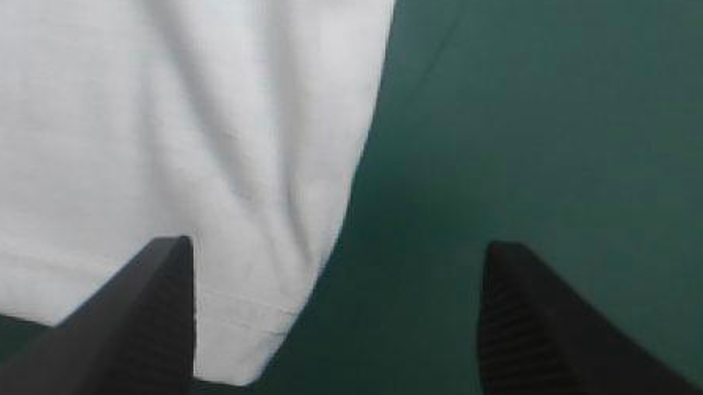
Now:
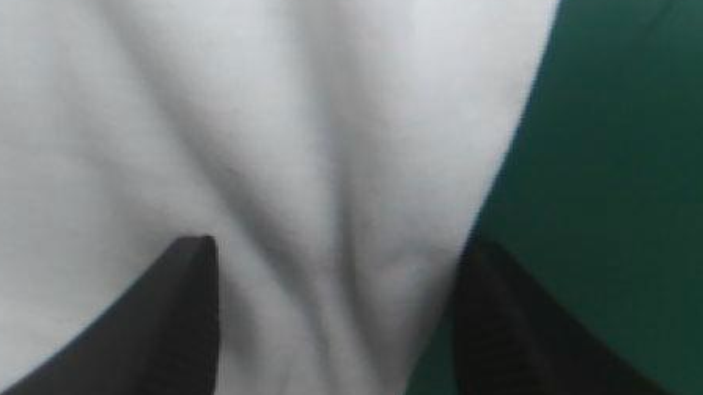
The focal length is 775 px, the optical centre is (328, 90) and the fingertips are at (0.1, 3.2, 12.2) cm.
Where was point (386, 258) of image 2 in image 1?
[310, 179]
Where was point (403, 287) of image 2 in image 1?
[319, 195]
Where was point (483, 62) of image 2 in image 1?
[356, 73]
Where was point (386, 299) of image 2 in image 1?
[309, 203]
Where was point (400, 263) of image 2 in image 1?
[318, 181]
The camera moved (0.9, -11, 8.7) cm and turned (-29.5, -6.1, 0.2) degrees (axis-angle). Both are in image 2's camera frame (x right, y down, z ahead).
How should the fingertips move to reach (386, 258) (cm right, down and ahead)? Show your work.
Match in image 1: (310, 179)
Lens distortion: small
Corrected for the turn = (310, 179) rotated by (29.5, 6.1, -0.2) degrees = (396, -239)
Disparity in y = -239 − 258 = -497 px
Pixels from centre = -239 − 90 = -329 px
Depth = (focal length × move down − pixels from centre × move ahead) / disparity = (775 × (-11) − (-329) × 8.7) / (-497) = (-8525 − (-2862.3)) / (-497) = -5662.7 / (-497) = 11.4 cm
Right of the camera = (x − centre x) × depth / focal length = (386 − 328) × 11.4 / 775 = 0.9 cm
Down from the camera = (y − centre y) × depth / focal length = (258 − 90) × 11.4 / 775 = 2.5 cm
From the fingertips = (right, down, depth) − fingertips = (0.9, 2.5, 11.4) − (0.1, 3.2, 12.2) = (0.8, -0.7, -0.8) cm
Between the fingers? maybe
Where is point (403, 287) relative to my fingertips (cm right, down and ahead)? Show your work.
Match in image 1: (319, 195)
Lens distortion: small
Corrected for the turn = (319, 195) rotated by (29.5, 6.1, -0.2) degrees = (406, -221)
Disparity in y = -221 − 287 = -508 px
Pixels from centre = -221 − 90 = -311 px
Depth = (focal length × move down − pixels from centre × move ahead) / disparity = (775 × (-11) − (-311) × 8.7) / (-508) = (-8525 − (-2705.7)) / (-508) = -5819.3 / (-508) = 11.5 cm
Right of the camera = (x − centre x) × depth / focal length = (403 − 328) × 11.5 / 775 = 1.1 cm
Down from the camera = (y − centre y) × depth / focal length = (287 − 90) × 11.5 / 775 = 2.9 cm
From the fingertips = (right, down, depth) − fingertips = (1.1, 2.9, 11.5) − (0.1, 3.2, 12.2) = (1.0, -0.3, -0.7) cm
Between the fingers? yes
